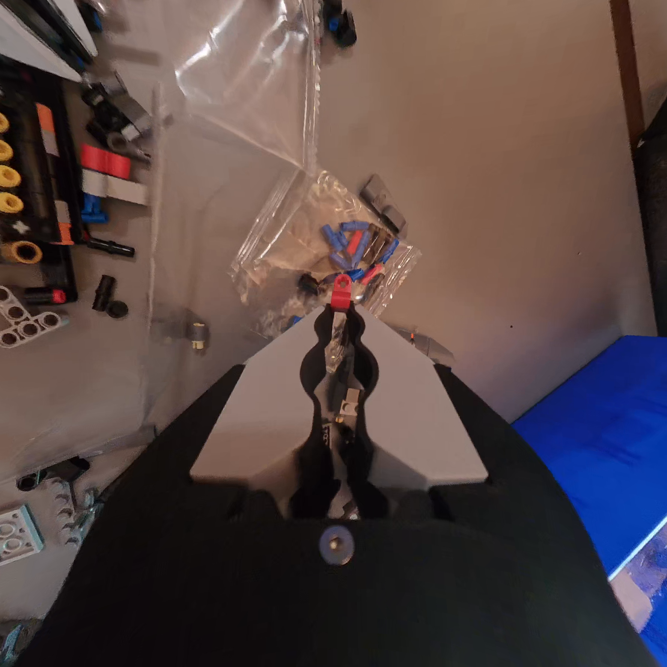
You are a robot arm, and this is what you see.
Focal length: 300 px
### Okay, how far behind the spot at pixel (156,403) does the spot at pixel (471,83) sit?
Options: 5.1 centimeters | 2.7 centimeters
2.7 centimeters

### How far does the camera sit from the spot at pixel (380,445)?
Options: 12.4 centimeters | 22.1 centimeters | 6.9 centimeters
6.9 centimeters

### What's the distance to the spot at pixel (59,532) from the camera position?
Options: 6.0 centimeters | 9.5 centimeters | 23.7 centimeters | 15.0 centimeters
15.0 centimeters

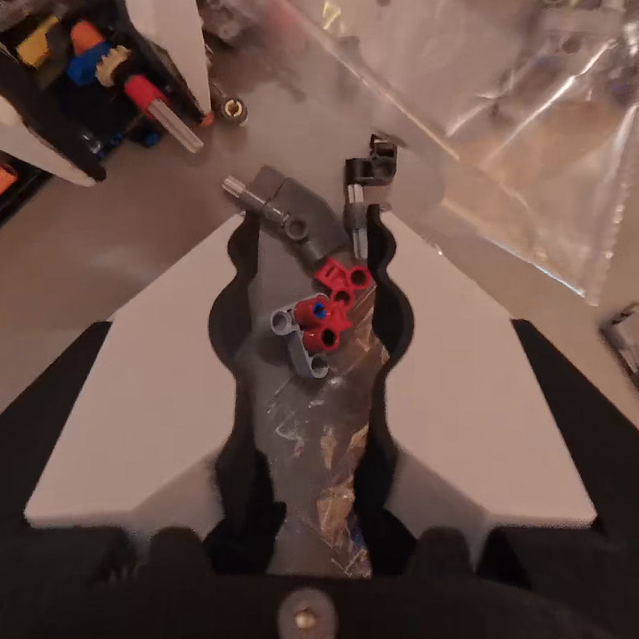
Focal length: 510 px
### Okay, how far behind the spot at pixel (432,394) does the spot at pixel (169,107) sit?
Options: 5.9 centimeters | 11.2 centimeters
5.9 centimeters

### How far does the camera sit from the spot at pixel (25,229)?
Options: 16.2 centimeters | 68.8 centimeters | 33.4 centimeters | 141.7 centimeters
16.2 centimeters

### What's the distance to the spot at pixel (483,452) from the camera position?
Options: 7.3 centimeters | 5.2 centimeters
7.3 centimeters

